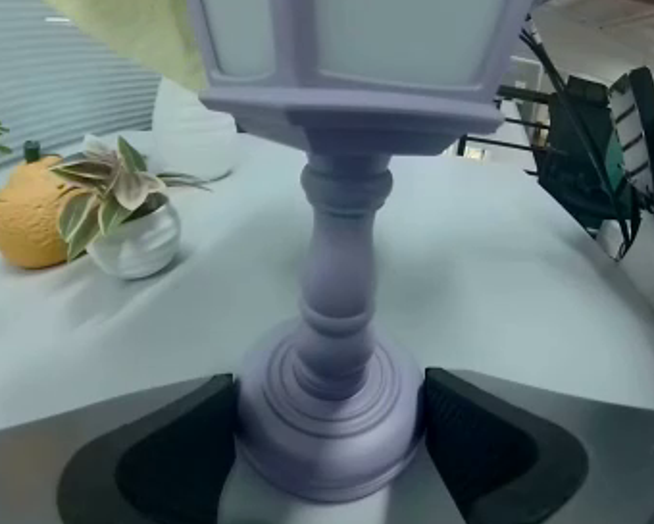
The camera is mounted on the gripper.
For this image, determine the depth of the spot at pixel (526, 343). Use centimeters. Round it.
Somewhere near 14 centimeters.

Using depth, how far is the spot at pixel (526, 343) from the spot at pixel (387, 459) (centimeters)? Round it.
About 11 centimeters apart.

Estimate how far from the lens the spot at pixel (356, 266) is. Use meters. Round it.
Roughly 0.06 meters.

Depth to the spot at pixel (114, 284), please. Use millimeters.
The camera is 167 millimeters from the spot at pixel (114, 284).

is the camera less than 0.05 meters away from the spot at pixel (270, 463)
No.

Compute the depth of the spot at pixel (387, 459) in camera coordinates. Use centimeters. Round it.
I'd estimate 8 centimeters.

